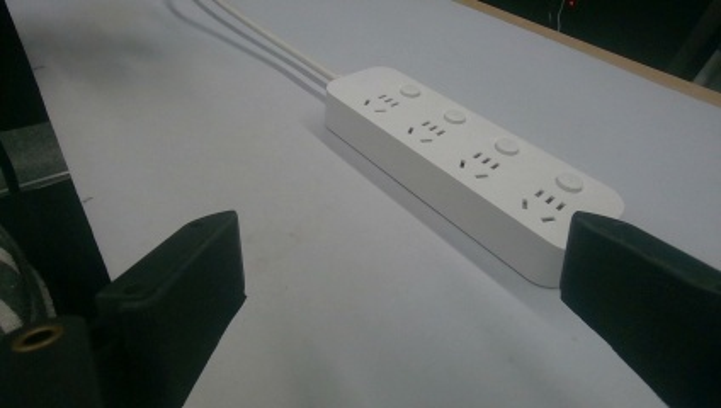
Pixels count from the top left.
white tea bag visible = No.
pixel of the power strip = (471,162)
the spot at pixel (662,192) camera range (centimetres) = 26
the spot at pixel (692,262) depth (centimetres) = 7
